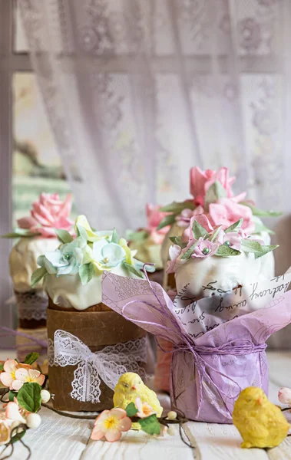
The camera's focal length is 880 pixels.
Question: depth of the white icing topping seen at [77, 290]
Give it in millimetres.
Answer: 747 mm

Question: How far off is the kulich cake seen at [86, 307] from whoever took this picture, in millimetres?
Answer: 752 mm

Question: Distance from the yellow chick figurine seen at [134, 392] to the white icing topping seen at [77, 290], in millimetres?
Answer: 106 mm

Question: Depth estimate for the white lace ribbon seen at [95, 363], please. Give it in millimetres.
Answer: 752 mm

Question: Depth reading at the lilac ribbon bow seen at [198, 349], in millimetres?
Answer: 709 mm

Question: depth from camera for the burlap wrapped cake base seen at [95, 340]
Give it in millimetres.
Answer: 753 mm

